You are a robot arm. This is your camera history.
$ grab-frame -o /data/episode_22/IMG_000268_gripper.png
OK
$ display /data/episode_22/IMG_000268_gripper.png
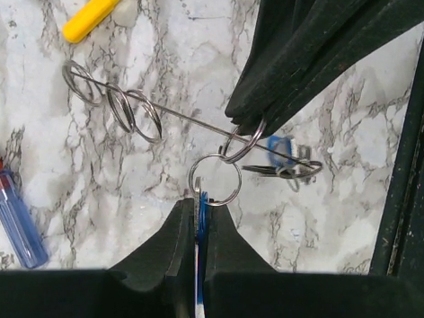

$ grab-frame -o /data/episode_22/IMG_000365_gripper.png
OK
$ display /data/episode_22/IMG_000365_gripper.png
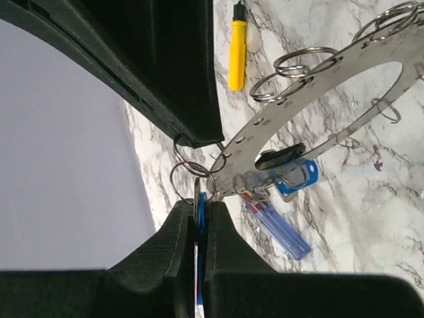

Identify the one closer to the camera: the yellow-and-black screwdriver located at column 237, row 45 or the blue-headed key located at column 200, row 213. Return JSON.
{"answer": "blue-headed key"}

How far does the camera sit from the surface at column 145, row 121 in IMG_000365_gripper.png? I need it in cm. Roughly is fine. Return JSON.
{"answer_cm": 67}

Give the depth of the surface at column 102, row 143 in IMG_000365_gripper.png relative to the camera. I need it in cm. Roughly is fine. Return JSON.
{"answer_cm": 71}

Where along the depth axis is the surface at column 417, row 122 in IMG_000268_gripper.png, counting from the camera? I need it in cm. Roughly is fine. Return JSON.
{"answer_cm": 38}

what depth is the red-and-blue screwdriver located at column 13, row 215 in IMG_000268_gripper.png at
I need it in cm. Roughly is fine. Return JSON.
{"answer_cm": 32}

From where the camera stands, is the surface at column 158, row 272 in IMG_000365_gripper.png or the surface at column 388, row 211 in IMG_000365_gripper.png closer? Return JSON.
{"answer": "surface at column 158, row 272 in IMG_000365_gripper.png"}

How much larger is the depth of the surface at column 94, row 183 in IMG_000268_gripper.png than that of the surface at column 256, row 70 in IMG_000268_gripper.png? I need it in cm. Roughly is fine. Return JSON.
{"answer_cm": 22}

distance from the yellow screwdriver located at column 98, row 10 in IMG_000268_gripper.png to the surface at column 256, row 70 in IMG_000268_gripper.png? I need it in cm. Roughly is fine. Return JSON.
{"answer_cm": 27}

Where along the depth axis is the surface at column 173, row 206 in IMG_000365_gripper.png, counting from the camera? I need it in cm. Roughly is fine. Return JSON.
{"answer_cm": 65}

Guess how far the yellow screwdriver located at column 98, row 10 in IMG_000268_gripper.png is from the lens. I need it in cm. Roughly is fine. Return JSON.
{"answer_cm": 34}

